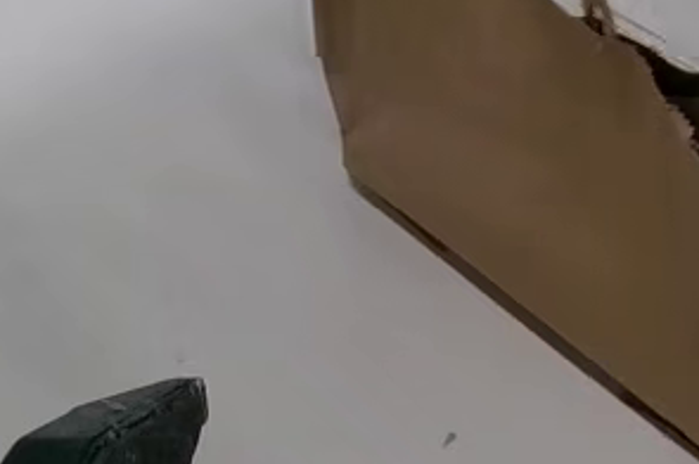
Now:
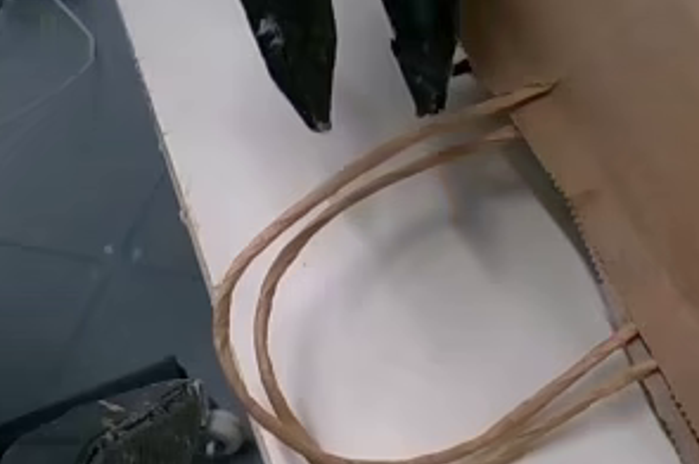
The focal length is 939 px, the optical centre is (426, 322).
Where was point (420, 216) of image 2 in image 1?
hidden
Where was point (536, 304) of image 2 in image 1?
out of view
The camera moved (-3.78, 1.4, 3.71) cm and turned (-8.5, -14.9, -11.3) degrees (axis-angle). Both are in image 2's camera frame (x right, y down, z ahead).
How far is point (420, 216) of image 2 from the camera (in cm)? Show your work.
In image 1: hidden, so can't triangulate
Depth: about 27.0 cm
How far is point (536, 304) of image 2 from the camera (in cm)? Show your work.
In image 1: out of view, so can't triangulate
Depth: about 24.9 cm
